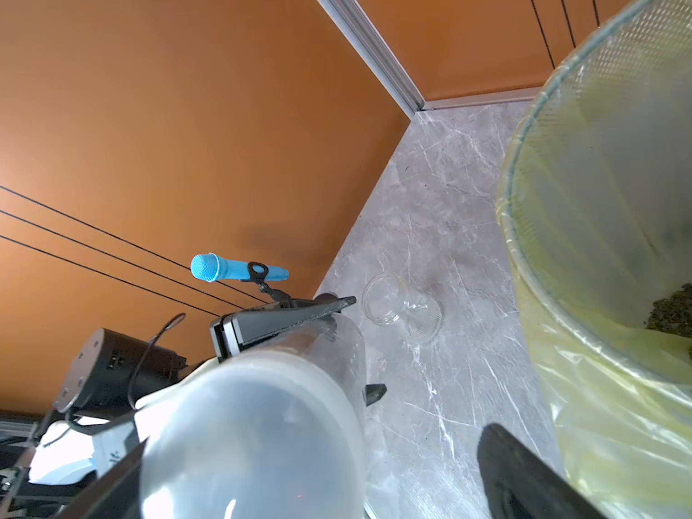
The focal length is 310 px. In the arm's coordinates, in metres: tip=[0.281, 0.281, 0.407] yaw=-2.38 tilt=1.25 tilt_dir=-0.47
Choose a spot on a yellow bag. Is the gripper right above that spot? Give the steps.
Yellow bag: pixel (611, 426)
Where the gripper would land: (331, 441)
Error right in the picture ≈ 0.059 m
Error up in the picture ≈ 0.014 m
Picture right, in the arm's axes = (cos(yaw), sin(yaw)) = (cos(-2.38), sin(-2.38)) = (-0.724, -0.690)
Picture up, in the arm's axes = (-sin(yaw), cos(yaw)) = (0.690, -0.724)
Move = error right × picture right + error up × picture up = 0.059 × (-0.724, -0.690) + 0.014 × (0.690, -0.724) = (-0.033, -0.051) m
New position = tip + move = (0.281, 0.281) + (-0.033, -0.051) = (0.248, 0.230) m
Distance to move = √((-0.033)² + (-0.051)²) = 0.061 m
Lined up (within 0.02 m)? 0.061 ≥ 0.02, so no
